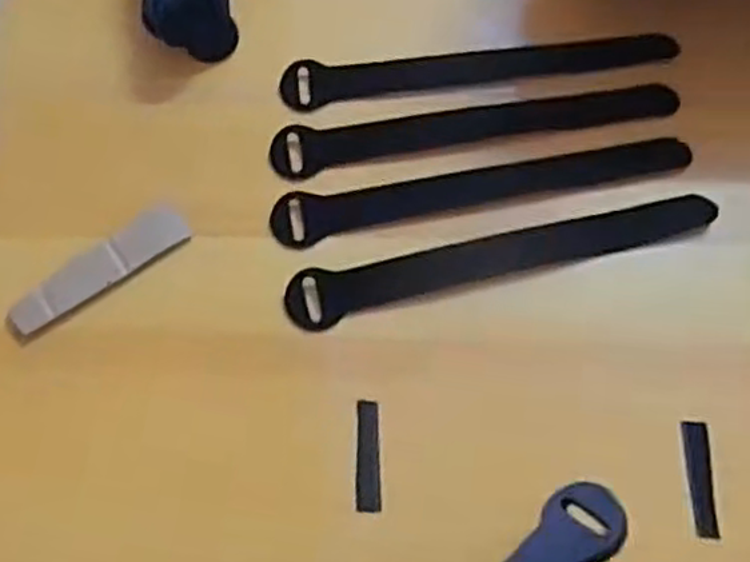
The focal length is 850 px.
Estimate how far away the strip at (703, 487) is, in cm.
34.4
